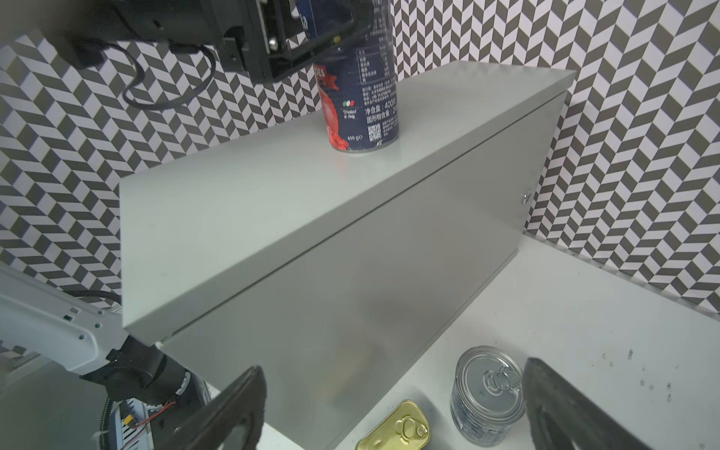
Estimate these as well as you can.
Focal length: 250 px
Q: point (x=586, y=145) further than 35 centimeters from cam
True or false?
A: true
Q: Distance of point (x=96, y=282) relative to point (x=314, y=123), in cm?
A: 66.9 centimeters
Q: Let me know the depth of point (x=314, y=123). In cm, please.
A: 31.5 centimeters
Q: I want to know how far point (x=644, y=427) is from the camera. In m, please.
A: 0.353 meters
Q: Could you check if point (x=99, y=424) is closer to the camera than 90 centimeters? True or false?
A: true
